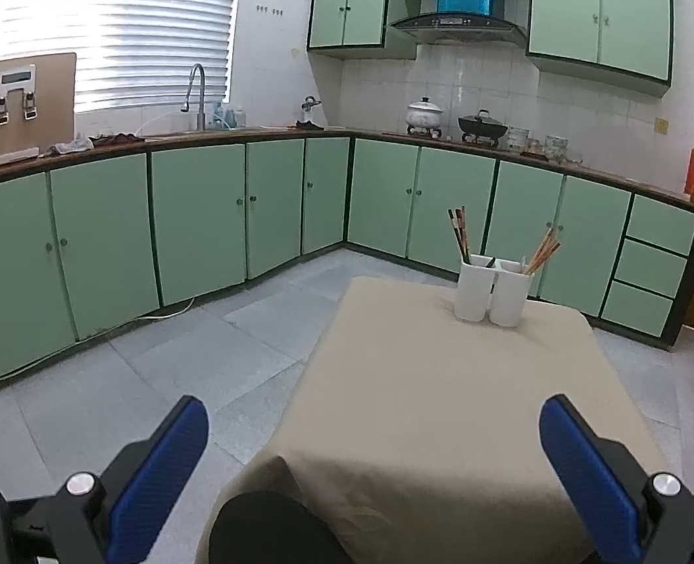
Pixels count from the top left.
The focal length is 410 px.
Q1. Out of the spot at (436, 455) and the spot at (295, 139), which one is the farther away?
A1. the spot at (295, 139)

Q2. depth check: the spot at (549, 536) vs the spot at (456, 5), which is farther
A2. the spot at (456, 5)

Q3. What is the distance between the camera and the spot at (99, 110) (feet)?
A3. 5.3 feet

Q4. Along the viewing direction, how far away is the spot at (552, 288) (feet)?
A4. 6.5 feet

